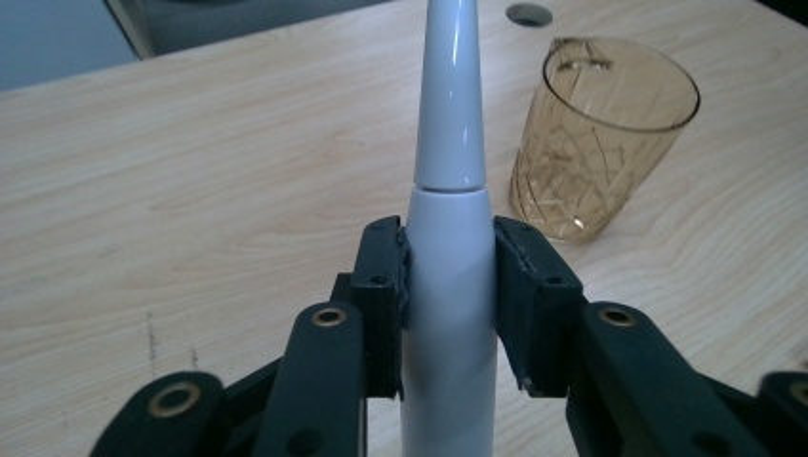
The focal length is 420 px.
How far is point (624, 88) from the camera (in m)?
0.243
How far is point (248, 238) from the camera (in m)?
0.268
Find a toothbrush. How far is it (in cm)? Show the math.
Position in the image: (450, 336)
Endpoints: (406, 228), (492, 228)
Size in pixels = 492 - 406 = 86 px
True size ≈ 2.0 cm
Distance from the camera = focal length × true size / size in pixels = 420 × 2.0 / 86 = 9.8 cm
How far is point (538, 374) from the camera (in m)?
0.079
